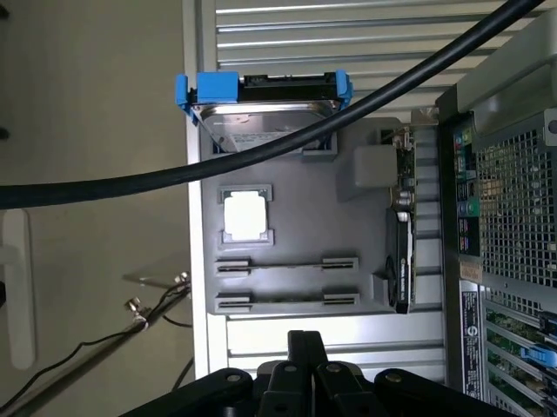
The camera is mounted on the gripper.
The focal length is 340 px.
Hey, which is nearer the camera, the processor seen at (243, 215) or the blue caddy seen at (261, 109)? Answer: The blue caddy.
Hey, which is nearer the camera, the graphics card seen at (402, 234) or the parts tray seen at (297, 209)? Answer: The graphics card.
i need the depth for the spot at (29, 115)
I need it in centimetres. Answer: About 129.8 centimetres.
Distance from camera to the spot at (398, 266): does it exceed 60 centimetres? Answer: No.
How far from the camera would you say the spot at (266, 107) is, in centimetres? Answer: About 22.5 centimetres.
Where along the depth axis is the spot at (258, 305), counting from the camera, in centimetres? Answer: About 36.2 centimetres.
